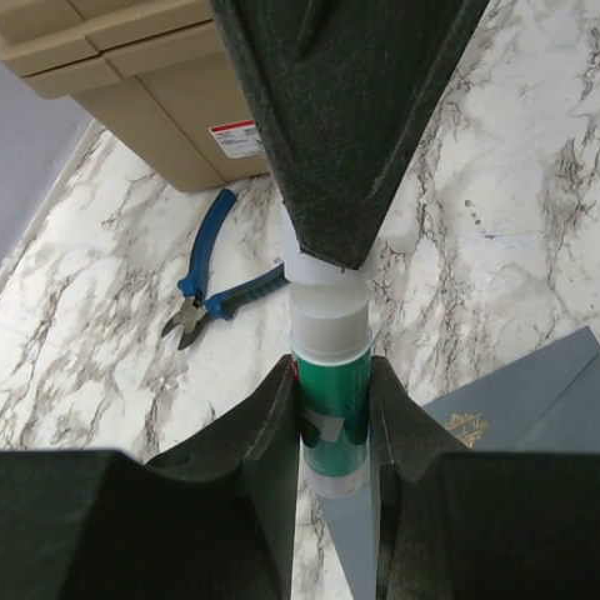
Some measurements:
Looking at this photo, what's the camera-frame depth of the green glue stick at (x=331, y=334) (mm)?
105 mm
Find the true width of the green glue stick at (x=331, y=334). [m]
0.017 m
